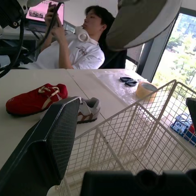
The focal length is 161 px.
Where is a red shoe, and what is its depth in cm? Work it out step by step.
Pixel: (34, 97)
Endpoints: (32, 90), (41, 111)
Size in the image = sqrt((41 - 32)^2 + (111 - 90)^2) = 23 px
True size ≈ 6.5 cm
Depth = focal length * true size / size in the image = 161 * 6.5 / 23 = 45.5 cm
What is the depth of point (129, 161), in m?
0.381
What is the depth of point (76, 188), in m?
0.302
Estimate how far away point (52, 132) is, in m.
0.063
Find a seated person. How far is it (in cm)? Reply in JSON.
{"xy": [79, 44], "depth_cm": 102.7}
